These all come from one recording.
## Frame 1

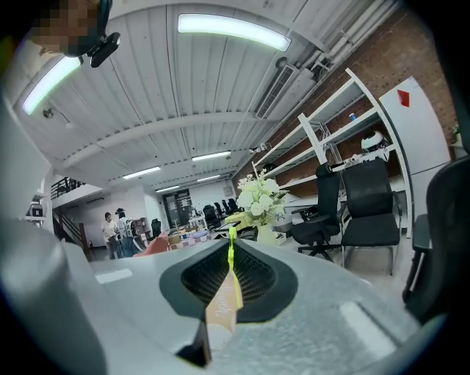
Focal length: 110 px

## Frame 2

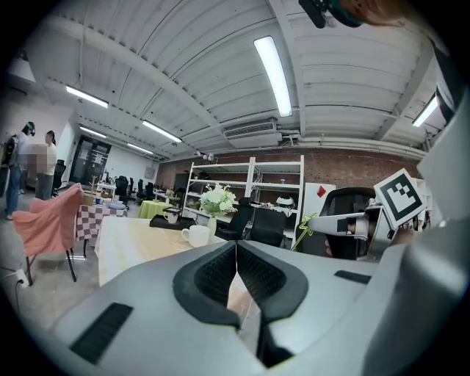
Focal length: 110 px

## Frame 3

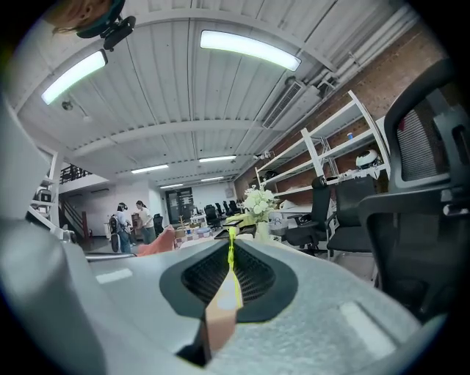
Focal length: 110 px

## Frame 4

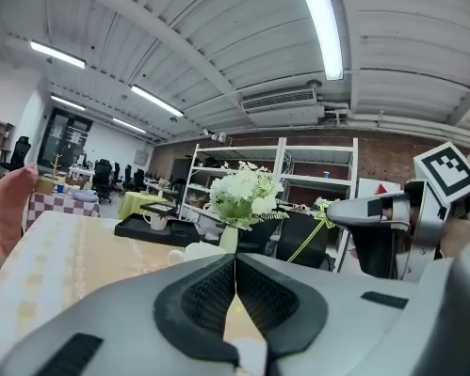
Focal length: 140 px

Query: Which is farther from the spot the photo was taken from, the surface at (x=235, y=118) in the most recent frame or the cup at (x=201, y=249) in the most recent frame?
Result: Farther: the surface at (x=235, y=118) in the most recent frame
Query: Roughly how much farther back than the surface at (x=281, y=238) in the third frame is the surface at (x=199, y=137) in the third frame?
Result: The surface at (x=199, y=137) in the third frame is 2.4 ft farther back.
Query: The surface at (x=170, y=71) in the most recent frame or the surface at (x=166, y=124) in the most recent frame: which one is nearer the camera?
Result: The surface at (x=170, y=71) in the most recent frame is the nearer one.
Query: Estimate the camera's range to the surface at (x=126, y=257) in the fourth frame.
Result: The depth is 1.0 ft.
